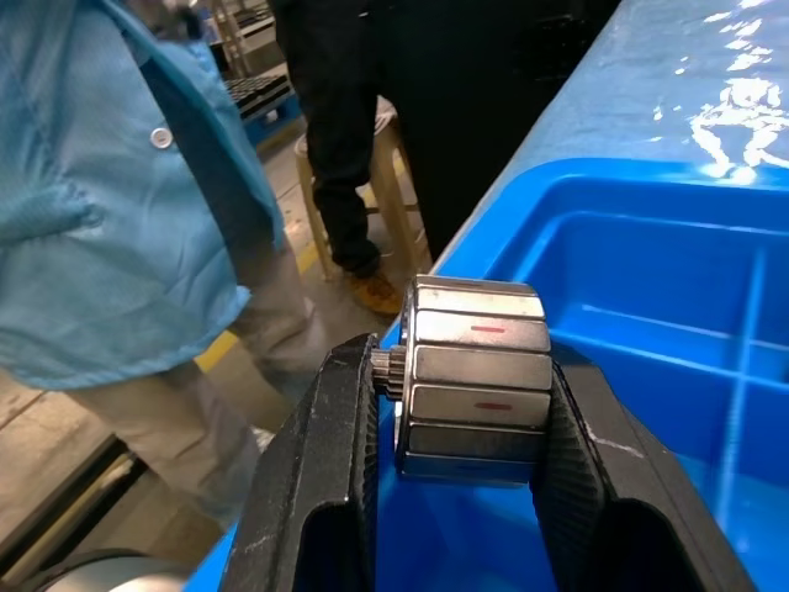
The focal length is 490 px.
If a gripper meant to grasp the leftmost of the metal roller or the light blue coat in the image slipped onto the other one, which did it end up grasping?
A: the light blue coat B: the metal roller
B
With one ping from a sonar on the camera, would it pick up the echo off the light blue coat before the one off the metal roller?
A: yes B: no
B
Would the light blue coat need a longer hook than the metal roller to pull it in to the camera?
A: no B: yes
B
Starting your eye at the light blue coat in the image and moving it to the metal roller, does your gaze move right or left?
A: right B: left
A
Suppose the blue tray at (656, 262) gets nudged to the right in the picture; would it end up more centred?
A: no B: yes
A
